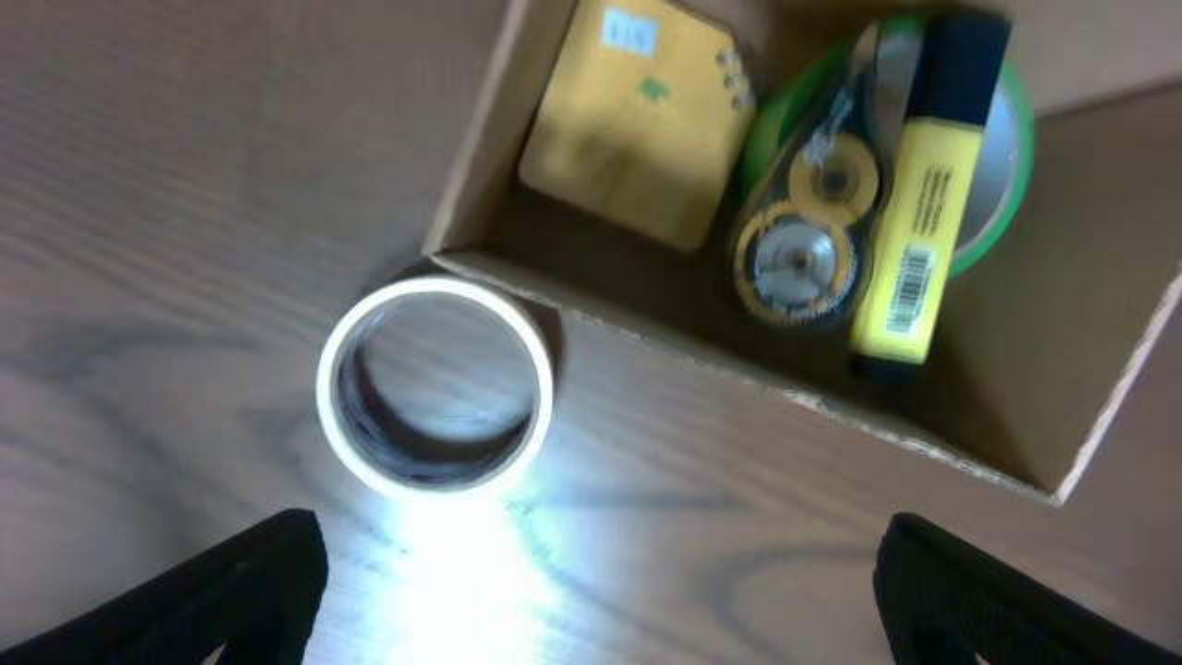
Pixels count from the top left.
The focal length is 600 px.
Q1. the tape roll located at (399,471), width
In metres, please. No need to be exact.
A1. Probably around 0.09 m.

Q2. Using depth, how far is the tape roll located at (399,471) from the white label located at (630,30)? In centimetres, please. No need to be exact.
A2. ~20 cm

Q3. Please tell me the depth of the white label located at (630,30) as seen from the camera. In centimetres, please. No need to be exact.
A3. Its depth is about 23 cm.

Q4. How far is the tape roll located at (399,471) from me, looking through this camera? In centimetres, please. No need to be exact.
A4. Depth: 24 cm.

